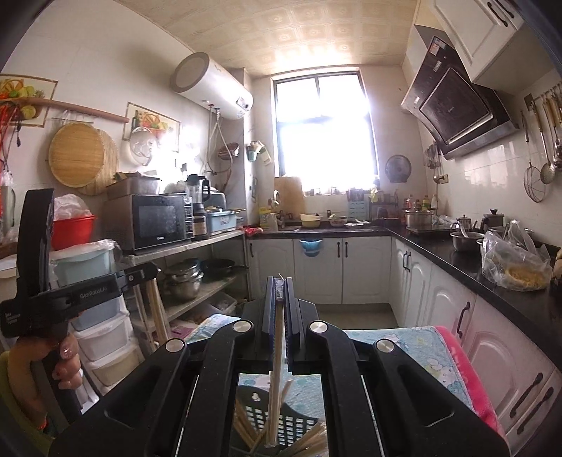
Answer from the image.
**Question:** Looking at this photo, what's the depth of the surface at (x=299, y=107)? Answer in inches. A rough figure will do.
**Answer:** Around 93 in

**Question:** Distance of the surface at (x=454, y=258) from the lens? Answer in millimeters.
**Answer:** Around 605 mm

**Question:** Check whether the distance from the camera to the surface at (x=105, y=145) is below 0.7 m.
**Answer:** No

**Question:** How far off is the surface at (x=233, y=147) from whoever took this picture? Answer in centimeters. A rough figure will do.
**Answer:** Around 207 cm

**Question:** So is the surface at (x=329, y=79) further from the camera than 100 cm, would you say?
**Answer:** Yes

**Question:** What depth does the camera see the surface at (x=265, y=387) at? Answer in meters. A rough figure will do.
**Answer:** Around 0.38 m

